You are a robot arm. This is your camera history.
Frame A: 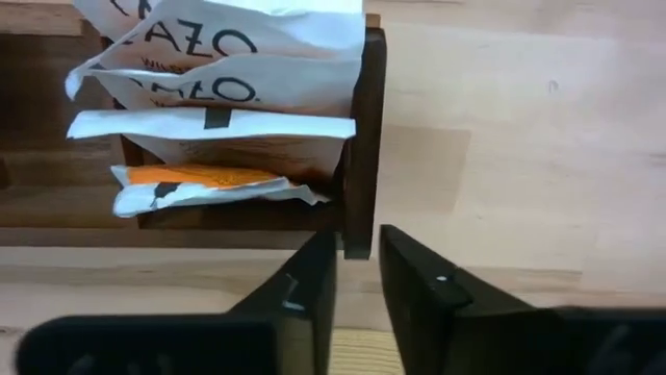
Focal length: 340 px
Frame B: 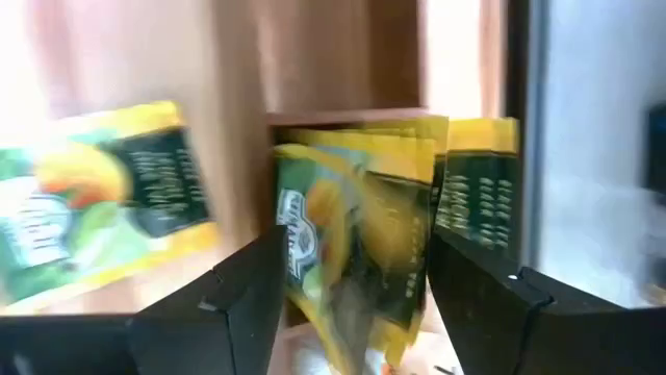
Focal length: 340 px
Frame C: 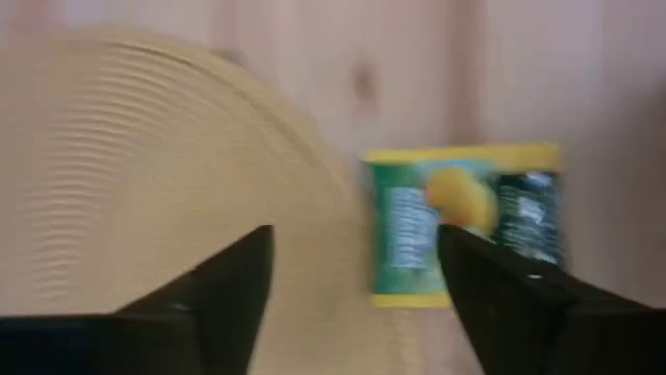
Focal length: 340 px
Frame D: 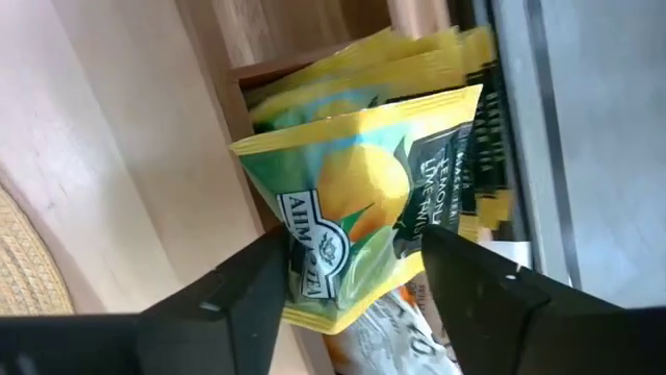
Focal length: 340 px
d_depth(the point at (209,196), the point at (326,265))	7.5 cm
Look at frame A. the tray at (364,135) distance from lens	10.4 cm
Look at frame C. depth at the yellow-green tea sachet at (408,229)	15.0 cm
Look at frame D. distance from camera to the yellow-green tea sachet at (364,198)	9.1 cm
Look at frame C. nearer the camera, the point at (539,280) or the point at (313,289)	The point at (539,280)
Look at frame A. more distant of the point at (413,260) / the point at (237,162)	The point at (237,162)
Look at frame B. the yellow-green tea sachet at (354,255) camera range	10.8 cm
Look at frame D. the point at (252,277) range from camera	7.1 cm
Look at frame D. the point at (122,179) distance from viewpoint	15.2 cm
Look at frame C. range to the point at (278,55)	16.9 cm
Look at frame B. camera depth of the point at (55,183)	13.1 cm
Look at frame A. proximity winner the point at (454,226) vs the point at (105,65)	The point at (105,65)
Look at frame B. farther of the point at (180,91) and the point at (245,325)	The point at (180,91)
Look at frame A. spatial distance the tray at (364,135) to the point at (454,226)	10.6 cm
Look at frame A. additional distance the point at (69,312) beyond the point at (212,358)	15.9 cm
